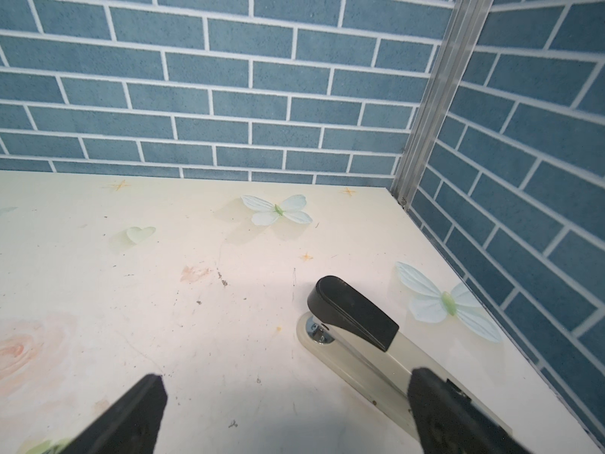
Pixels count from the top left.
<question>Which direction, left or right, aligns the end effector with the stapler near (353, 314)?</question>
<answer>Should be right.</answer>
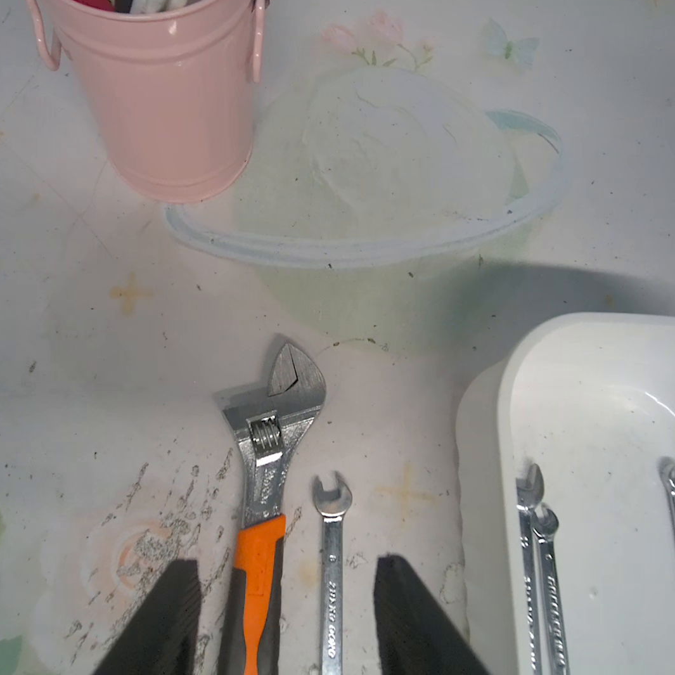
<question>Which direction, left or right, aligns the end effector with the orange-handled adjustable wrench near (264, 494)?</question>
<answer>Should be left.</answer>
